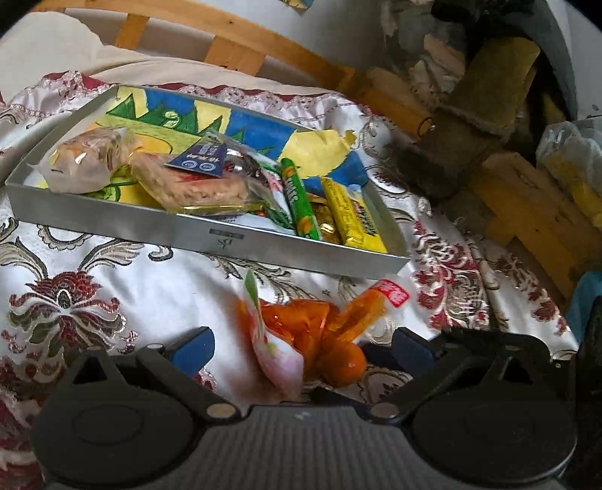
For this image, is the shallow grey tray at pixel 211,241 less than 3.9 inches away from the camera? No
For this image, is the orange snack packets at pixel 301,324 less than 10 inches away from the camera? Yes
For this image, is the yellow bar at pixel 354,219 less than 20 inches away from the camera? Yes
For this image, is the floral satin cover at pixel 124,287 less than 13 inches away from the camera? Yes
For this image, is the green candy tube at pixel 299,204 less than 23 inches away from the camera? Yes
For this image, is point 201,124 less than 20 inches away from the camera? Yes
